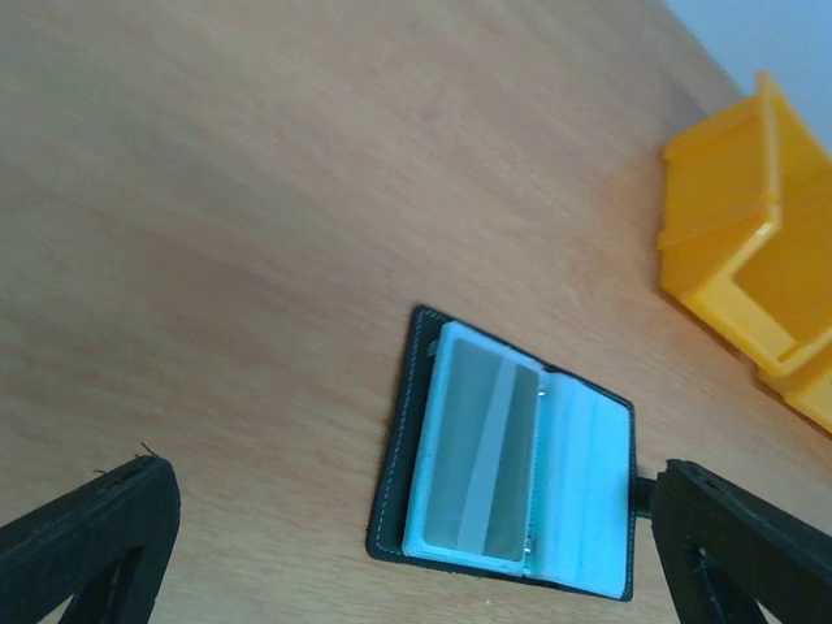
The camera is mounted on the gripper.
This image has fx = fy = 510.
Question: If this photo were rotated 360 degrees, which side would the yellow bin at (x=746, y=234) be on, left or right? Return JSON.
Answer: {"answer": "right"}

Question: To set a cup down as far from the yellow bin at (x=746, y=234) as possible, which side of the image should it go on, left or right? Return JSON.
Answer: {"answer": "left"}

